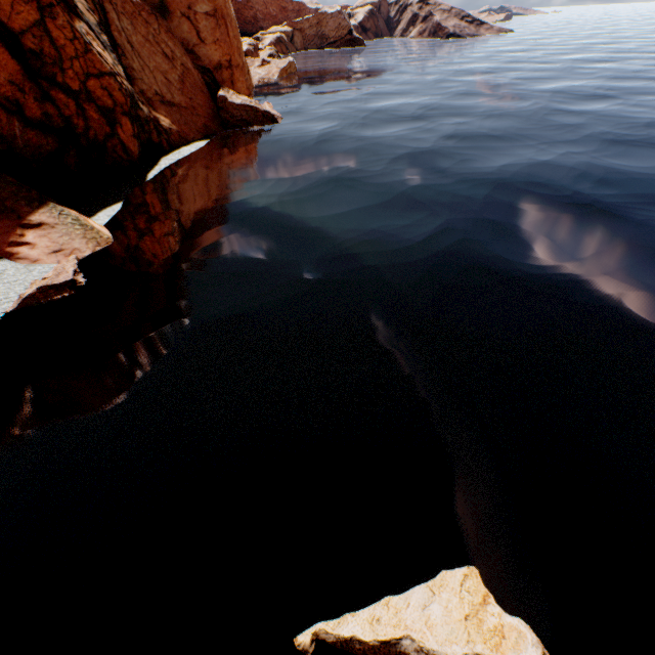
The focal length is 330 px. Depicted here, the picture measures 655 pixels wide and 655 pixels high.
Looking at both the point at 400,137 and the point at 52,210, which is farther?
the point at 400,137

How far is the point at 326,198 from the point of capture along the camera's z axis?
18.0m

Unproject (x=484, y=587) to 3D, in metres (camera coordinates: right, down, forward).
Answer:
(2.62, 4.34, 5.45)

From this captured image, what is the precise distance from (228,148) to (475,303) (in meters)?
23.2

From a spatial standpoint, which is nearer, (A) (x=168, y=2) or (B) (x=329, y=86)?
(A) (x=168, y=2)

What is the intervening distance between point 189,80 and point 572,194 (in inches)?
1194

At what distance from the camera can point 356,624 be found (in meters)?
5.31

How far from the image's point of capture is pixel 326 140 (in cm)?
2584

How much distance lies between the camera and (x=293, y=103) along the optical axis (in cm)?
3706

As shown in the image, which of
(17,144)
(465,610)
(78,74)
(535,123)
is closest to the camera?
(465,610)

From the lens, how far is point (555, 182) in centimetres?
1788

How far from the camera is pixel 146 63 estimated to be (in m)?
24.6

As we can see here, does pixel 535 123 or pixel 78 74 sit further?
pixel 535 123

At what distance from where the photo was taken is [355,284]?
39.9ft

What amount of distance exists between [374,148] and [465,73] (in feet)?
124

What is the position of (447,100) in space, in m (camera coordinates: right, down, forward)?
(12.67, -23.88, 34.50)

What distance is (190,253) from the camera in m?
14.3

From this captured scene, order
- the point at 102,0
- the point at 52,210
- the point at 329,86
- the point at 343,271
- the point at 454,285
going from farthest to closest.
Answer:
the point at 329,86 → the point at 102,0 → the point at 52,210 → the point at 343,271 → the point at 454,285

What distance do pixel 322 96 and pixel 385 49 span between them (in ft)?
193

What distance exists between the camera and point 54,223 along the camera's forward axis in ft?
48.1

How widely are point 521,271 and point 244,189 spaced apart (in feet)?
50.2

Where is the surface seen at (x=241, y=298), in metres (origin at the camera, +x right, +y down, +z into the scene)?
(-3.14, -1.06, 11.89)

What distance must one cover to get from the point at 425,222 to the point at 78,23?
22.8m
